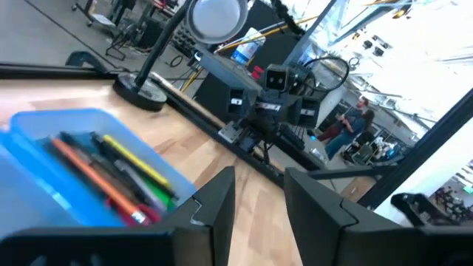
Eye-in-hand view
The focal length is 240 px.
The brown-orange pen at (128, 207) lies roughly 9 inches from the fingertips.
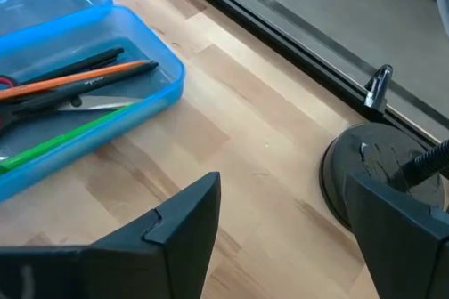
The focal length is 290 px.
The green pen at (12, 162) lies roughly 10 inches from the fingertips.
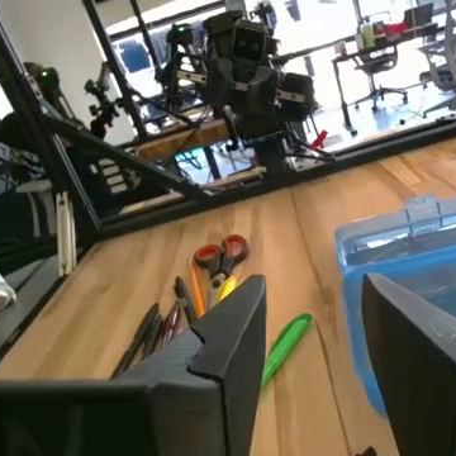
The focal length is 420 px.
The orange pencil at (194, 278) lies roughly 17 inches from the fingertips.
